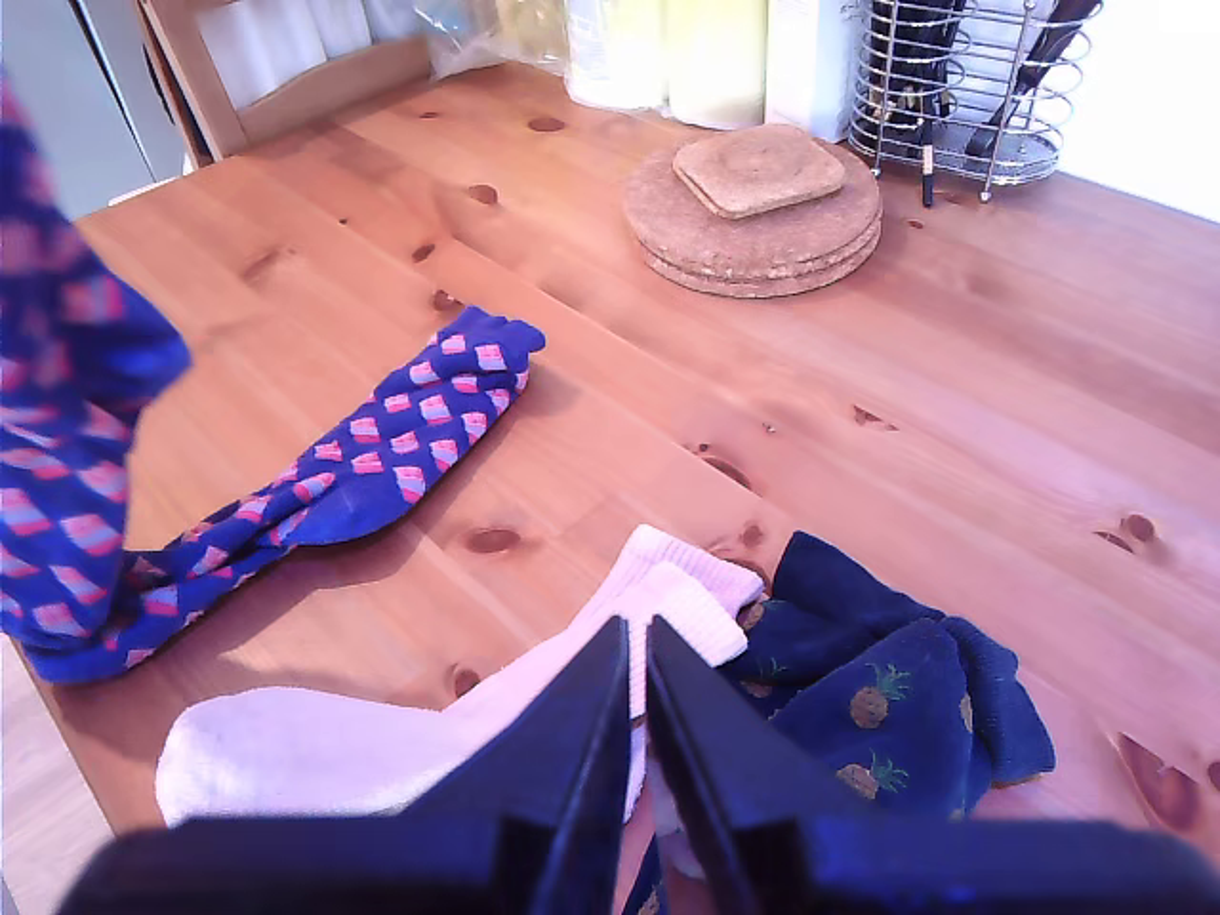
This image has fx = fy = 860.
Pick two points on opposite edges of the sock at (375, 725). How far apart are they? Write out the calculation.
Actual size ≈ 25.2 cm
Endpoints: (162, 810), (753, 576)
Size in the image = √((753 - 162)² + (810 - 576)²) = 636 px
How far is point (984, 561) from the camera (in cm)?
42.2
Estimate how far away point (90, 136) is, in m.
1.792
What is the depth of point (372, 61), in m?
0.861
